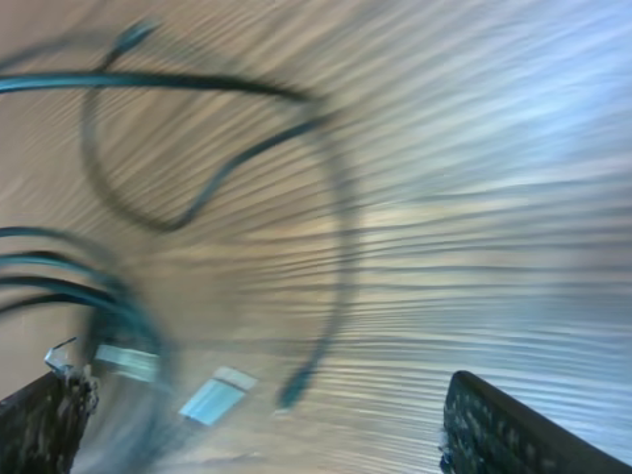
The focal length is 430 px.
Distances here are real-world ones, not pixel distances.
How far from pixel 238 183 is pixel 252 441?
190 millimetres

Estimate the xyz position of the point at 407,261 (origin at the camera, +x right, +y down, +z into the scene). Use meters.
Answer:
(0.047, 0.013, 0.227)

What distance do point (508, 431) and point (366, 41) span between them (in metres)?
0.193

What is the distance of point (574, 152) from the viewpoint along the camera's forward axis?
0.182 meters

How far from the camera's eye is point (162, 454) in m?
0.381

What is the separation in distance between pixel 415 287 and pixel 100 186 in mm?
288

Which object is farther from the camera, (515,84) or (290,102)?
(290,102)

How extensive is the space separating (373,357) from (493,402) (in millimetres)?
167

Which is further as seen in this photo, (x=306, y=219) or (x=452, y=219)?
(x=306, y=219)

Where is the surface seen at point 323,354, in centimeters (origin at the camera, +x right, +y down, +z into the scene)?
(0.4, 7.3, 26.6)

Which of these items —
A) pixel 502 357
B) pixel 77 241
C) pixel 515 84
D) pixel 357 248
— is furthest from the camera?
pixel 77 241

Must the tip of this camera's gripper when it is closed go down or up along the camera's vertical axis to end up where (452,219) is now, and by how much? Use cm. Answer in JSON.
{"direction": "up", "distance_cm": 4.3}

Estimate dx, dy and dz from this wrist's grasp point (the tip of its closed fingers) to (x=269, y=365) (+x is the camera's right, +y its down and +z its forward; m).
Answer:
(-0.022, 0.053, 0.197)

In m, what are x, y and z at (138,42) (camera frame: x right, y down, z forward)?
(-0.133, -0.147, 0.308)

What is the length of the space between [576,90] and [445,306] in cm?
10.8

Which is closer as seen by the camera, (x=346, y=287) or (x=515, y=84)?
(x=515, y=84)

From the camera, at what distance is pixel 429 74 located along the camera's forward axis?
20.6 centimetres

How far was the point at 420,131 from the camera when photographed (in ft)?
0.698

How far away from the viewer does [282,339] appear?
0.281m

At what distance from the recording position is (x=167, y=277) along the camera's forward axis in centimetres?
33.4

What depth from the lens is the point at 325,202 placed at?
0.247m

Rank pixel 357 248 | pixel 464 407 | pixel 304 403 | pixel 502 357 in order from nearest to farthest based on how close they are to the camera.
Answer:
pixel 464 407, pixel 502 357, pixel 357 248, pixel 304 403

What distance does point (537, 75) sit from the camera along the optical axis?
0.604 ft

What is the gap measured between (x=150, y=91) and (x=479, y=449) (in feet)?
1.019

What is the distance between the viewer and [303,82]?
24.1 centimetres

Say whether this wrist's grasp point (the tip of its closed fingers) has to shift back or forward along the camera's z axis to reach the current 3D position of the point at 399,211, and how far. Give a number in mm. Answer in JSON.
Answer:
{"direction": "forward", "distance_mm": 131}

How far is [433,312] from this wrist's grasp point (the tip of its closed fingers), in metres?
0.147
